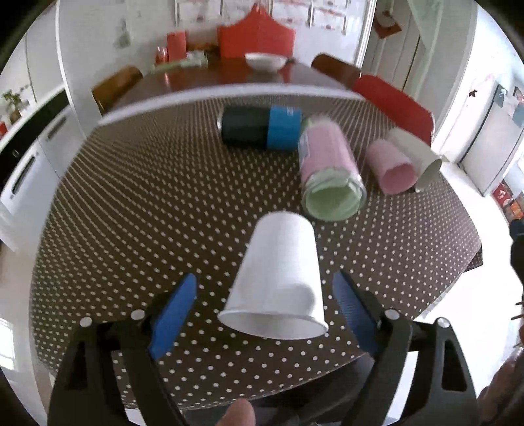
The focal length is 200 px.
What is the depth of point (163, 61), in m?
0.71
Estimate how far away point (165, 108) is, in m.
0.38
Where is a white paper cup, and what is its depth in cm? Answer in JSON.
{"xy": [278, 279], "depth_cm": 11.3}
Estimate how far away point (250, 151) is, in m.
0.29
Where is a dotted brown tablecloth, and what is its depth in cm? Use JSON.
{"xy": [147, 213], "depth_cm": 21.3}
